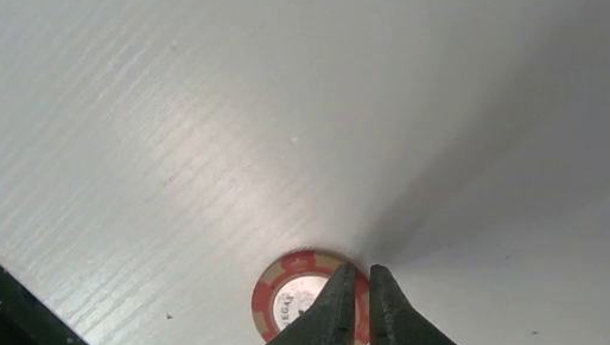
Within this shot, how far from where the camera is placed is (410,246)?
14.9cm

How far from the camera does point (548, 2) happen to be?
0.126 metres

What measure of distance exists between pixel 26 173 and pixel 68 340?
75 mm

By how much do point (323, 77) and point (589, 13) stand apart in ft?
0.229

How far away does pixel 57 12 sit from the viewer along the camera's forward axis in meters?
0.151

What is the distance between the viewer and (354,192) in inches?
5.84

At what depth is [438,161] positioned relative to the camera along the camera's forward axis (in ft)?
0.463

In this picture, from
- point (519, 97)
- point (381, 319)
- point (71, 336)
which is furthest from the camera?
point (71, 336)

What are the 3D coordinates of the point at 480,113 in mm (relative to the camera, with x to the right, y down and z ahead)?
(47, -16, 136)

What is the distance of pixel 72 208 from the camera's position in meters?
0.167

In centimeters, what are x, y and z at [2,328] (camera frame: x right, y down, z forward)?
(-11.5, 6.0, 20.5)

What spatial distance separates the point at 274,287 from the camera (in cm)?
15.9

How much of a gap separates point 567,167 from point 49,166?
15.2cm

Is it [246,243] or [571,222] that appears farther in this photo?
[246,243]

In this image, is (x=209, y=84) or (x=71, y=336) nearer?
(x=209, y=84)

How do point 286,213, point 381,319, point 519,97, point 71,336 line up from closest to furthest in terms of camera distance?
point 381,319, point 519,97, point 286,213, point 71,336

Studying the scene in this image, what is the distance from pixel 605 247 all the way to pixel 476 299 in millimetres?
41

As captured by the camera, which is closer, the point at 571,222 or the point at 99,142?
the point at 571,222

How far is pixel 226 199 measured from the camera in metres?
0.156

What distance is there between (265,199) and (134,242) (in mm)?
45

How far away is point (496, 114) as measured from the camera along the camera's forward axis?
5.31 inches

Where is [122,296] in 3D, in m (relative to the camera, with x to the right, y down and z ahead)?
(-0.059, 0.041, 0.173)

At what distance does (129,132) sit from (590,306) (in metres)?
0.147
